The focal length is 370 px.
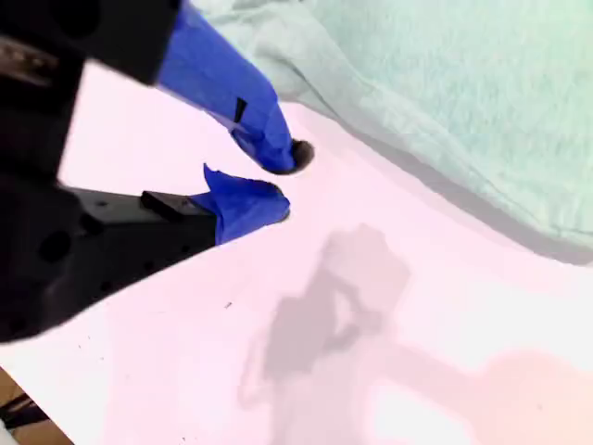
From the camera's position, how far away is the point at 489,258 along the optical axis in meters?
0.123

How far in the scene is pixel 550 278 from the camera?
0.368 ft

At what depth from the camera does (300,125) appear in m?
0.173

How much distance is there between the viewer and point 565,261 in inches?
4.36
